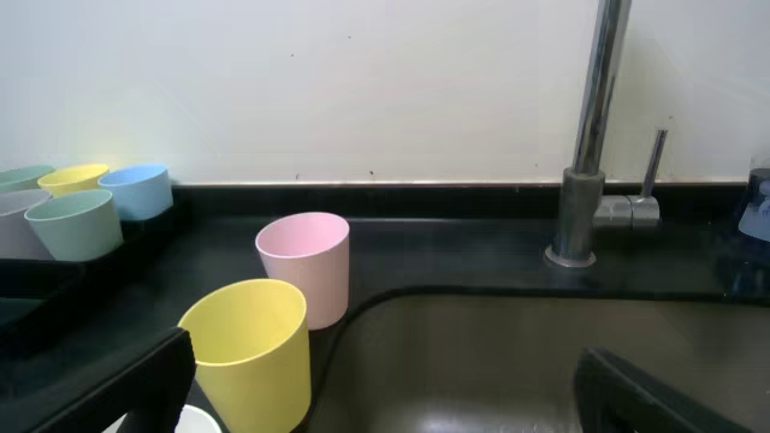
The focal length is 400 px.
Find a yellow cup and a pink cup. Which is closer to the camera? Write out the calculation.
Yellow cup: at (73, 179), depth ≈ 51.0 cm
Pink cup: at (292, 239), depth ≈ 35.7 cm
Depths: 35.7 < 51.0
Closer: pink cup
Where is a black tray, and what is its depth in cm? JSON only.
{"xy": [73, 290], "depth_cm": 35.9}
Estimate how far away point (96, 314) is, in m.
0.377
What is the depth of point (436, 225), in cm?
48.4
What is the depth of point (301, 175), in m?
0.517
